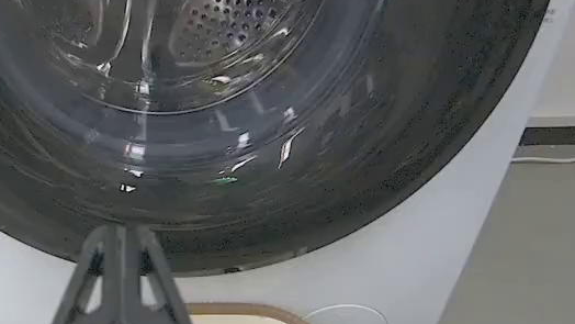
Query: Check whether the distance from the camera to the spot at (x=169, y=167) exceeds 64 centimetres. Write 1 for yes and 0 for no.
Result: 0
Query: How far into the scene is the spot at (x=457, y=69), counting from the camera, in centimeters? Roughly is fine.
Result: 43
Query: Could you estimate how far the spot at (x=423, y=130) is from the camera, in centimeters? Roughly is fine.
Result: 45
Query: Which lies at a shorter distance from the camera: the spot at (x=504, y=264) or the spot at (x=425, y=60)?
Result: spot at (x=425, y=60)
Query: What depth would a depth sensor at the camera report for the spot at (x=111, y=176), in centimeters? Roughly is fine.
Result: 45
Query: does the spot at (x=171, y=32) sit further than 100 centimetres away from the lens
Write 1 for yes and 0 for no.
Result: 0
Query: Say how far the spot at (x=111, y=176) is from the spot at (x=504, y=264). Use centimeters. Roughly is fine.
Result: 69
